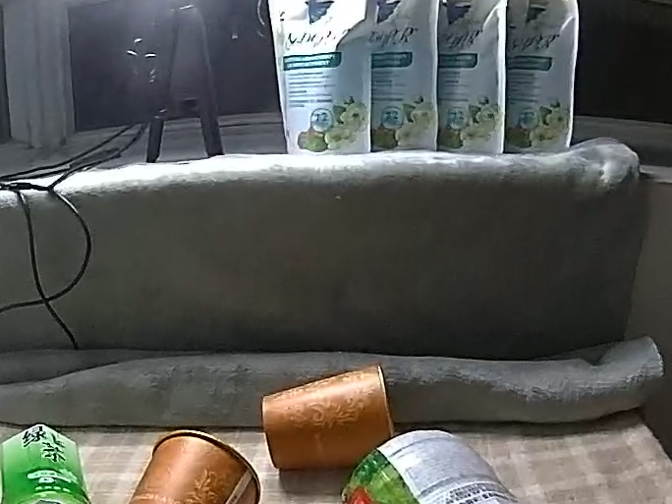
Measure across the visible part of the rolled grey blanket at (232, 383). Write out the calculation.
Physical span ≈ 5.8 cm
Edge pixels: (232, 354), (234, 428)
Apparent span = √((234 − 232)² + (428 − 354)²) = 74 px
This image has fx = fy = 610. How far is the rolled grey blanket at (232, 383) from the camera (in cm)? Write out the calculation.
Distance from the camera = focal length × physical span ÷ apparent span = 610 × 5.8 ÷ 74 = 47.8 cm
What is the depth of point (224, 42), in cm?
111.3
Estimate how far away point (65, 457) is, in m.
0.354
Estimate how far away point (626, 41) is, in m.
1.060
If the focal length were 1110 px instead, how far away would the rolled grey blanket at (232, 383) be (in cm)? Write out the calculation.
Distance from the camera = focal length × physical span ÷ apparent span = 1110 × 5.8 ÷ 74 = 87.0 cm
